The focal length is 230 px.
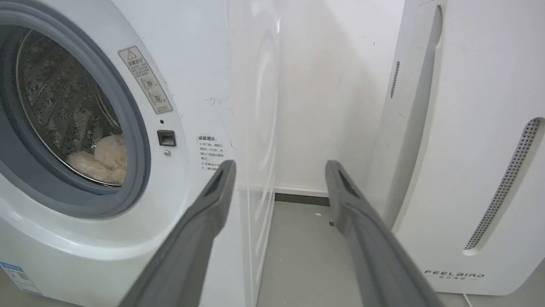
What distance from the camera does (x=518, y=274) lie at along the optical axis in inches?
20.38

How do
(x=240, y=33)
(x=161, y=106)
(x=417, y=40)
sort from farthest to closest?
(x=417, y=40), (x=161, y=106), (x=240, y=33)

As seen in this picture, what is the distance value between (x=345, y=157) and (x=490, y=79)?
1.633 feet

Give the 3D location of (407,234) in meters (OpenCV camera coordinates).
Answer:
(0.303, 0.183, 0.491)

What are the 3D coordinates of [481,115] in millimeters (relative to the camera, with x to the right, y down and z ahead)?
(350, -63, 357)

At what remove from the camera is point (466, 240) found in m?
0.475

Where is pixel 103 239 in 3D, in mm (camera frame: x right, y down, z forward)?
(-321, 163, 418)

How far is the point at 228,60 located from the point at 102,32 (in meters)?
0.158

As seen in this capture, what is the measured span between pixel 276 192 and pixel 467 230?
627mm

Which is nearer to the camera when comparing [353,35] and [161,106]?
[161,106]

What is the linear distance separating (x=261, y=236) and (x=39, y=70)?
2.000ft

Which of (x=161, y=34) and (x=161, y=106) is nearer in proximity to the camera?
(x=161, y=34)

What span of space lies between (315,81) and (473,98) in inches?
17.02

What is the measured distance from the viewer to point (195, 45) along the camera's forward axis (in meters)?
0.226

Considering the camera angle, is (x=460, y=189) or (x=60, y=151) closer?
(x=460, y=189)

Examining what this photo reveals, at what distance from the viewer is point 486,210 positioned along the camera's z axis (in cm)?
43.4

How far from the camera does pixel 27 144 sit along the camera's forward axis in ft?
1.395

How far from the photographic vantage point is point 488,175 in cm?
39.6

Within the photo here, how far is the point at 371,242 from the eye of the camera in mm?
70

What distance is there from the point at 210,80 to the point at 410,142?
0.404 meters

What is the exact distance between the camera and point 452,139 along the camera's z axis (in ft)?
1.255

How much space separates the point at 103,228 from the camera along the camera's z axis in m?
0.404

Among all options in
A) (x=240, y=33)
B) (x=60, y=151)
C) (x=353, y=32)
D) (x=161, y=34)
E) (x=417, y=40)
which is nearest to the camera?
(x=161, y=34)
